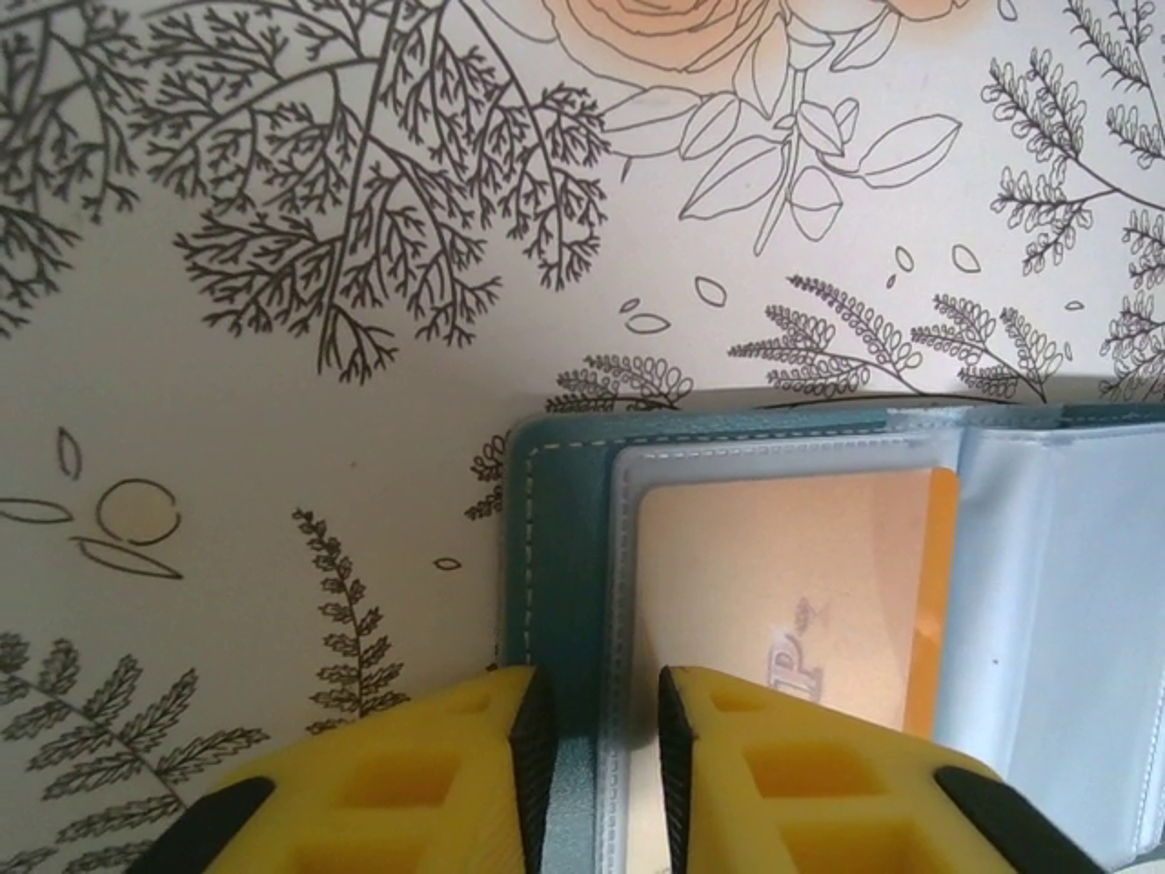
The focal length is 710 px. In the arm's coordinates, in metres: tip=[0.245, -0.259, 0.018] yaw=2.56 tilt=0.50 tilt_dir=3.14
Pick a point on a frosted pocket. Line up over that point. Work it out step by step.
Frosted pocket: pixel (628, 548)
Where the gripper would land: (592, 686)
Offset right in the image ≈ 0.005 m
Offset up in the image ≈ 0.019 m
Image right, in the arm's axes = (cos(yaw), sin(yaw)) = (cos(2.56), sin(2.56)) = (-0.836, 0.549)
Image up, in the arm's axes = (-sin(yaw), cos(yaw)) = (-0.549, -0.836)
Move = offset right * image right + offset up * image up = 0.005 * (-0.836, 0.549) + 0.019 * (-0.549, -0.836) = (-0.015, -0.013) m
New position = tip + move = (0.245, -0.259) + (-0.015, -0.013) = (0.230, -0.272) m
Length of the move = sqrt((-0.015)^2 + (-0.013)^2) = 0.01985 m
Lined up to begin with (within 0.02 m)? 0.01985 < 0.02, so yes
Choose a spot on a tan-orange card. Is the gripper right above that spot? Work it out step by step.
Tan-orange card: pixel (785, 599)
Where the gripper would land: (592, 686)
Offset right in the image ≈ 0.029 m
Offset up in the image ≈ 0.008 m
Image right, in the arm's axes = (cos(yaw), sin(yaw)) = (cos(2.56), sin(2.56)) = (-0.836, 0.549)
Image up, in the arm's axes = (-sin(yaw), cos(yaw)) = (-0.549, -0.836)
Move = offset right * image right + offset up * image up = 0.029 * (-0.836, 0.549) + 0.008 * (-0.549, -0.836) = (-0.029, 0.009) m
New position = tip + move = (0.245, -0.259) + (-0.029, 0.009) = (0.216, -0.250) m
Length of the move = sqrt((-0.029)^2 + 0.009^2) = 0.030 m
Lined up (within 0.02 m)? 0.030 >= 0.02, so no
